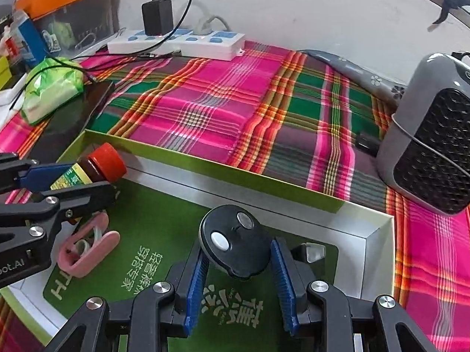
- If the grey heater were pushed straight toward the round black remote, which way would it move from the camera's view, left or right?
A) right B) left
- B
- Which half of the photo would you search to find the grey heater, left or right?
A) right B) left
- A
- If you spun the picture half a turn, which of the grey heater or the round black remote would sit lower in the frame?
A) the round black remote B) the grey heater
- B
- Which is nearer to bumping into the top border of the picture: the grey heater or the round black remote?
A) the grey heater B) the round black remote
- A
